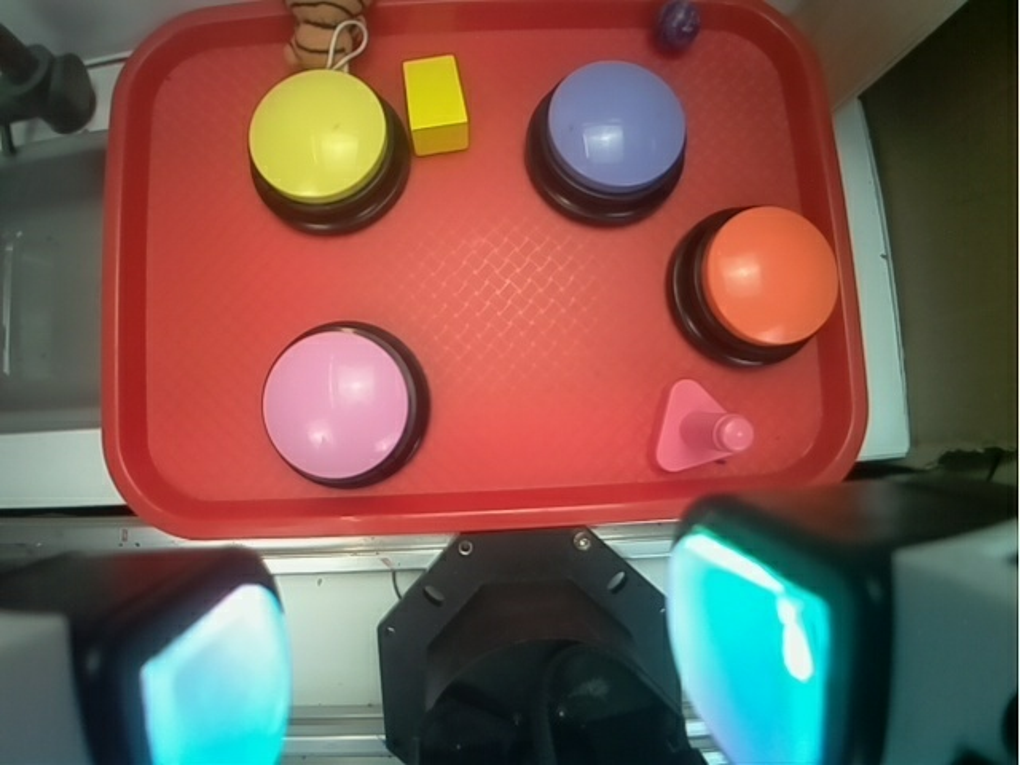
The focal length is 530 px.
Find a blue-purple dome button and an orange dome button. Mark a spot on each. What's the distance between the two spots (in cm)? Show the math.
Blue-purple dome button: at (617, 120), depth ≈ 25.5 cm
Orange dome button: at (770, 263), depth ≈ 24.8 cm
Offset across the image ≈ 10.2 cm
Depth offset = 25.5 − 24.8 = 0.7 cm
Distance = √(offset across the image² + depth offset²) = √(10.2² + 0.7²) = 10.2 cm
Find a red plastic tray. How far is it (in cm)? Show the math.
Position in the image: (533, 314)
Edge pixels: (106, 273), (850, 254)
Size in the image = √((850 − 106)² + (273 − 254)²) = 744 px
Physical size ≈ 39.9 cm
Depth = focal length × physical size / size in the image = 530 × 39.9 / 744 = 28.4 cm
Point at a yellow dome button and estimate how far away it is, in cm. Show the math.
Position in the image: (316, 131)
Edge pixels: (249, 137), (386, 137)
Size in the image = 386 − 249 = 137 px
Physical size ≈ 6.8 cm
Depth = focal length × physical size / size in the image = 530 × 6.8 / 137 = 26.3 cm
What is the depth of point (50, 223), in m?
0.284
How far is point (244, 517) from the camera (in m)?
0.267
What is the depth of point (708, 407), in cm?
28.1
